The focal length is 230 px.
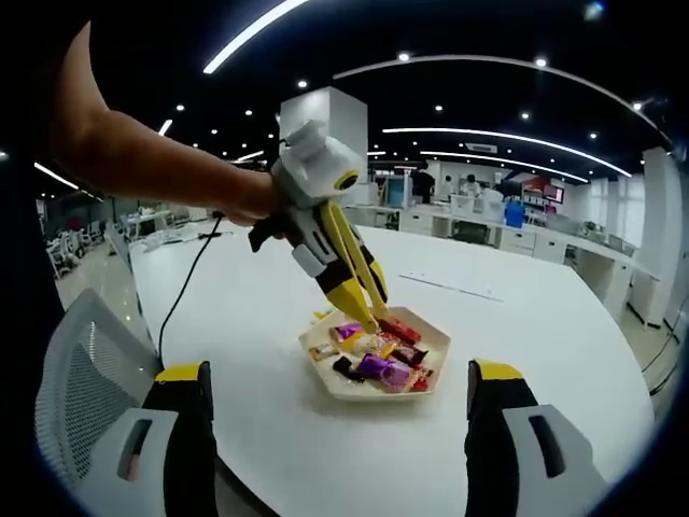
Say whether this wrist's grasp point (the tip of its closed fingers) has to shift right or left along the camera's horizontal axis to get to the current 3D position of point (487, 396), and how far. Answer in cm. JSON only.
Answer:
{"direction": "right", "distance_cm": 4.6}

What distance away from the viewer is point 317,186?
0.643 feet

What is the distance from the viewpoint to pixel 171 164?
0.575ft

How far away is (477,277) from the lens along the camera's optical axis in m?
0.606

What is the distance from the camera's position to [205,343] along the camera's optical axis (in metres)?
0.319

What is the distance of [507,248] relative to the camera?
1.866 metres

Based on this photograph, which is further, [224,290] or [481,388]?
[224,290]

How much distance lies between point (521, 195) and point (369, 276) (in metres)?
5.747

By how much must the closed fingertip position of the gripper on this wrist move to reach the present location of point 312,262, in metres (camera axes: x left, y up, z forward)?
(0.037, 0.056, 0.080)

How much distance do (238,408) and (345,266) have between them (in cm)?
21.2

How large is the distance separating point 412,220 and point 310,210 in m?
2.394

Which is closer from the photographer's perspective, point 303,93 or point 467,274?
point 467,274

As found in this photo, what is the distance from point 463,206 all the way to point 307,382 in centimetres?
241.6

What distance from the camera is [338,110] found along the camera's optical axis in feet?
8.640

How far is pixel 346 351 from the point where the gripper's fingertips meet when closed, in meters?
0.203

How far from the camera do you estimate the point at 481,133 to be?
12.191 ft

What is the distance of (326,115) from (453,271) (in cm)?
279.6

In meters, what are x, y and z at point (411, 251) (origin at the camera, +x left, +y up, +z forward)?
(-0.278, 0.043, 0.860)

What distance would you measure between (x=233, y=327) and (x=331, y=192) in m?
0.310

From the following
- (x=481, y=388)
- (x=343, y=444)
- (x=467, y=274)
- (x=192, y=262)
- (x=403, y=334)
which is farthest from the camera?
(x=192, y=262)

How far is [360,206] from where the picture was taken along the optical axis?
9.131ft

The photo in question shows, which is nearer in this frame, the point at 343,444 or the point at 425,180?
the point at 343,444

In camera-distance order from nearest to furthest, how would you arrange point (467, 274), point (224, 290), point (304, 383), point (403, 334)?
point (304, 383) → point (403, 334) → point (224, 290) → point (467, 274)

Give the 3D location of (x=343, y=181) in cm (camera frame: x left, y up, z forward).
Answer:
(-0.3, 7.7, 20.7)

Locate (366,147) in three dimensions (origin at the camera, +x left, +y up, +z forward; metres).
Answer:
(-0.417, 1.862, 3.317)

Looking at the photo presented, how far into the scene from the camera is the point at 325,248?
0.217 meters

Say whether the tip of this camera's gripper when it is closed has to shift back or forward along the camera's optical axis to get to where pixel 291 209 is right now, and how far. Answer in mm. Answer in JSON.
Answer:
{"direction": "forward", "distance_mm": 79}
